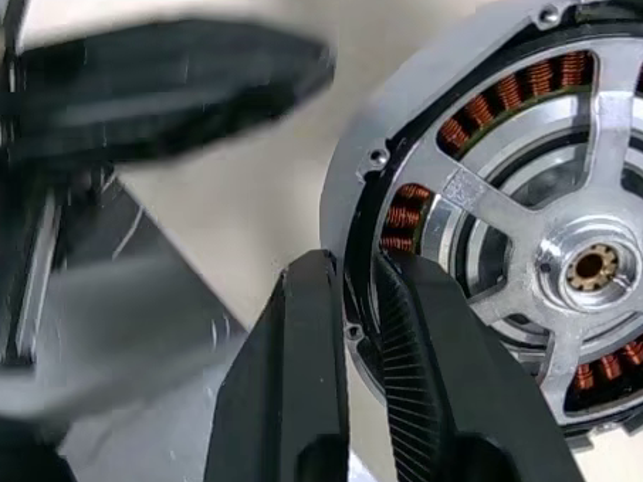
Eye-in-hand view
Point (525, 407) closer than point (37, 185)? yes
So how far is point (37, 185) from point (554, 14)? 0.106 m
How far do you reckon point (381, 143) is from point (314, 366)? 0.040 m
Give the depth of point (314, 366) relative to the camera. 0.066 m
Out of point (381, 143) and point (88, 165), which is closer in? point (381, 143)
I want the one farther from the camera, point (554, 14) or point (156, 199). point (156, 199)
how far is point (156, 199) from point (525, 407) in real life 0.170 m
